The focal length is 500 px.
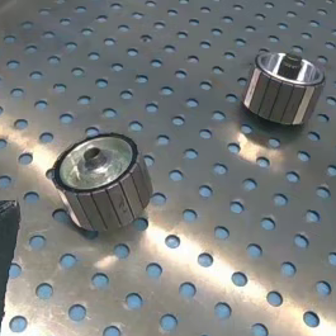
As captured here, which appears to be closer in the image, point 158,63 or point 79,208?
point 79,208

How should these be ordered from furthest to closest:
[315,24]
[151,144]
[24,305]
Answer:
[315,24] → [151,144] → [24,305]

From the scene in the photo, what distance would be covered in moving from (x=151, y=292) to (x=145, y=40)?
0.166 m

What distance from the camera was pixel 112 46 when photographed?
0.300 meters

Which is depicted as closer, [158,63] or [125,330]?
[125,330]

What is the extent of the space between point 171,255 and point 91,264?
0.035 metres

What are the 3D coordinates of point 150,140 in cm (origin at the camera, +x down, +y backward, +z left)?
(-1.5, -26.1, 1.0)

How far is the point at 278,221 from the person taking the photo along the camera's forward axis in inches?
9.57

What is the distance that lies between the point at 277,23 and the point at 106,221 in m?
0.203

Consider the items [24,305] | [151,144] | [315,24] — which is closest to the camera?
[24,305]

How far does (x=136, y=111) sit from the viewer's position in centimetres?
27.1

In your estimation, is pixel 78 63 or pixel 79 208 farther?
pixel 78 63

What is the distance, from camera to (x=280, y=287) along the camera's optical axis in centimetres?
22.3

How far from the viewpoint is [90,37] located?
0.989ft

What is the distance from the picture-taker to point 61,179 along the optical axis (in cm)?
20.6

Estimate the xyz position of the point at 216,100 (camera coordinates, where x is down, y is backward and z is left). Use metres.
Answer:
(-0.038, -0.286, -0.027)

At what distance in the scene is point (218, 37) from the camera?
320 millimetres

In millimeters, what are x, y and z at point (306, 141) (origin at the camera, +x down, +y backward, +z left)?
(-15, -280, -75)

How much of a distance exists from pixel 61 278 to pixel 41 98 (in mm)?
105

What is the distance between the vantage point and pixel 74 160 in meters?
0.216

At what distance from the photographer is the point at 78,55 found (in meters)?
0.290

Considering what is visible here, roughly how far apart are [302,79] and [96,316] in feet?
0.524

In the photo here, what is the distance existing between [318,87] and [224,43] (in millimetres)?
80
